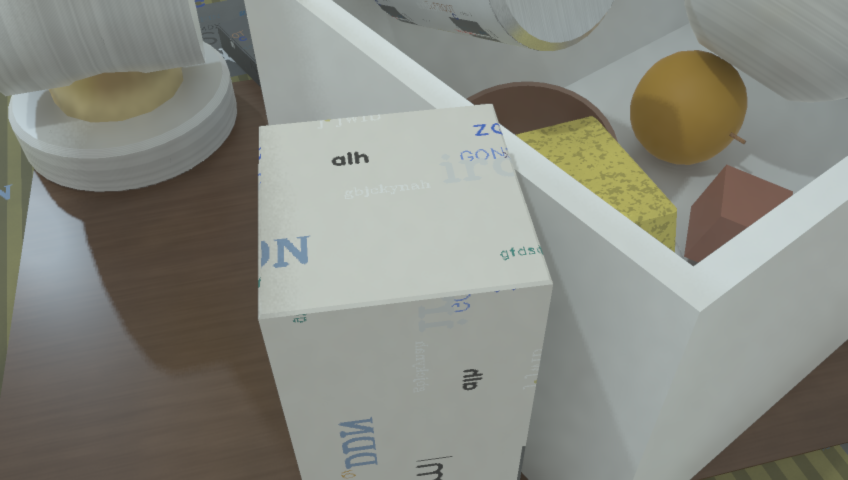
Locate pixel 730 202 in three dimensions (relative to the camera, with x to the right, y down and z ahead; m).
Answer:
(0.161, -0.020, 0.407)

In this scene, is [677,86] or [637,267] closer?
[637,267]

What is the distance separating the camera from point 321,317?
182 mm

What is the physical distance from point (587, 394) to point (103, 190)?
34.4 centimetres

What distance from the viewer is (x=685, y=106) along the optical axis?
450mm

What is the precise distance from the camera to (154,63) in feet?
1.519

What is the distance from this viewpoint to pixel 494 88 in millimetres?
421

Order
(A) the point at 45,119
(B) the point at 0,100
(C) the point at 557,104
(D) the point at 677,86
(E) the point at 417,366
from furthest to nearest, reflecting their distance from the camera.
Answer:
(B) the point at 0,100, (A) the point at 45,119, (D) the point at 677,86, (C) the point at 557,104, (E) the point at 417,366

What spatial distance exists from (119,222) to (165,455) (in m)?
0.167

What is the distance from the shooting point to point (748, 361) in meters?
0.284

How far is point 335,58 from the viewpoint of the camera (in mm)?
316

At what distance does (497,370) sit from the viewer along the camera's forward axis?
0.209 meters

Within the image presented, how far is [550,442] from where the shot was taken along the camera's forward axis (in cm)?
31.9

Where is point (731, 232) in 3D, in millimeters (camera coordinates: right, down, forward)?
(161, -4, 406)

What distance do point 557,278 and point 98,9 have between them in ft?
1.011

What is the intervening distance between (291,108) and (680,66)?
0.760ft

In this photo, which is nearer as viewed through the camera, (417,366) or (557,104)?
(417,366)

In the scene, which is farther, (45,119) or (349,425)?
(45,119)

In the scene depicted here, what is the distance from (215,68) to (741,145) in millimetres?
354

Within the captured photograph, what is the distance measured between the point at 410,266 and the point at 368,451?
7.2 cm

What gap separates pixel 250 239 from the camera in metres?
0.462

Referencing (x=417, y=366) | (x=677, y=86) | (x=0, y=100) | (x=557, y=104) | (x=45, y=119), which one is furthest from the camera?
(x=0, y=100)

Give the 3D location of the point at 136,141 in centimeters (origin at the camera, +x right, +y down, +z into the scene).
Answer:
(-17.4, -6.0, 47.1)
